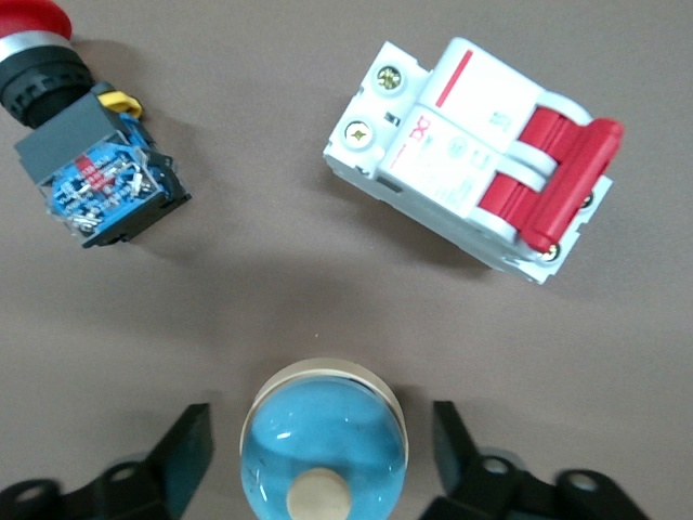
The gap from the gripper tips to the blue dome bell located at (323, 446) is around 3.0 cm.
